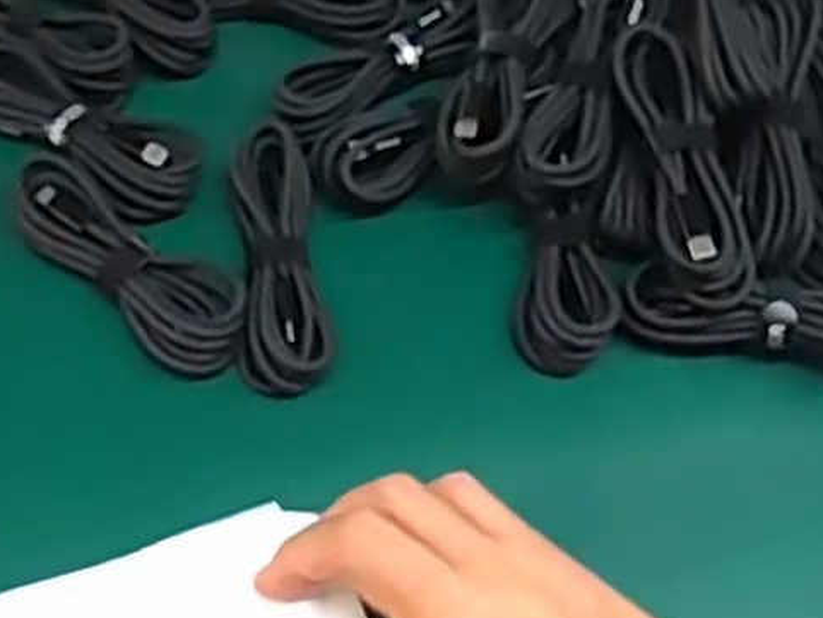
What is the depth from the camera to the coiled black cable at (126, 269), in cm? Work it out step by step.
Edge pixels: (17, 192), (238, 352)
True size across the view ≈ 10.2 cm
Size in the image = √((238 − 17)² + (352 − 192)²) = 273 px
Focal length ≈ 1220 px
Depth = focal length × true size ÷ size in the image = 1220 × 10.2 ÷ 273 = 45.6 cm
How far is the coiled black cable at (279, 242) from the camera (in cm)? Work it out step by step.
Edge pixels: (276, 121), (290, 398)
True size across the view ≈ 10.3 cm
Size in the image = √((290 − 276)² + (398 − 121)²) = 277 px
Depth = focal length × true size ÷ size in the image = 1220 × 10.3 ÷ 277 = 45.4 cm
